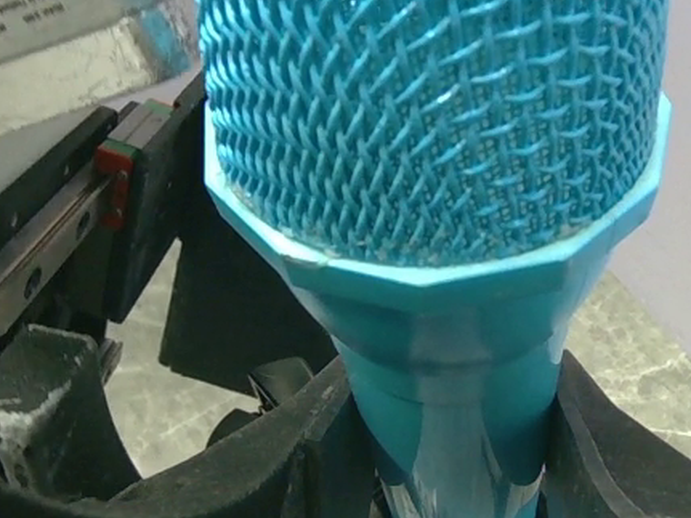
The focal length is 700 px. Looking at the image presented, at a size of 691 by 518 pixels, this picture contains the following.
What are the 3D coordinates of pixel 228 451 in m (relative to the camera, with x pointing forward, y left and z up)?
(0.094, 0.015, -0.025)

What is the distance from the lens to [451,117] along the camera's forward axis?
0.216ft

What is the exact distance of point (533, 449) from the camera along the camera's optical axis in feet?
0.360

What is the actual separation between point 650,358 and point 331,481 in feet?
1.711

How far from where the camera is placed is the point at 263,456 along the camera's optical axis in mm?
91

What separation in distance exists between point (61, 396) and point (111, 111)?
0.237ft

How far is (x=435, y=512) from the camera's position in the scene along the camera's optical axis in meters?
0.117

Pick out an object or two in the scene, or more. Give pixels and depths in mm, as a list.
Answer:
- blue handle (430,69): 64 mm

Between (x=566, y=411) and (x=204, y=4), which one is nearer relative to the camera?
(x=204, y=4)

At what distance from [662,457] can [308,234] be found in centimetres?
5.1

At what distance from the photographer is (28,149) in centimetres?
14.3

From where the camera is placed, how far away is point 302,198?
0.075m

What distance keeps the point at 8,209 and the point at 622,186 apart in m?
0.113

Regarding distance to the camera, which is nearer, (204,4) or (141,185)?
(204,4)

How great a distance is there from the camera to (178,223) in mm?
209

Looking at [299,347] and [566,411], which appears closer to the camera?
[566,411]

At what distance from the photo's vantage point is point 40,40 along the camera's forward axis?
0.112m

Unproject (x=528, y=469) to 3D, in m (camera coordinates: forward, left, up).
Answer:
(0.112, -0.030, -0.035)
